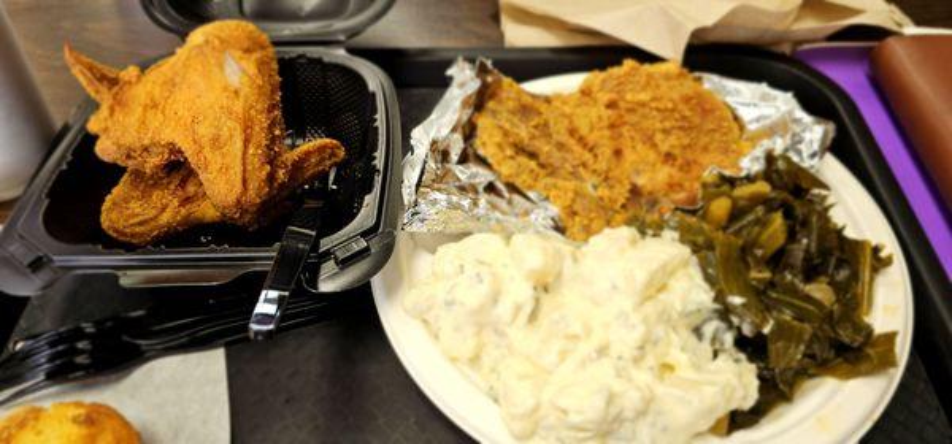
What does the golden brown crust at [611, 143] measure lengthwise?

13.3 centimetres

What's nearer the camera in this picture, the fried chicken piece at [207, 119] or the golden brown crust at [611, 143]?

The fried chicken piece

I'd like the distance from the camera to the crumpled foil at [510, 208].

39.3 centimetres

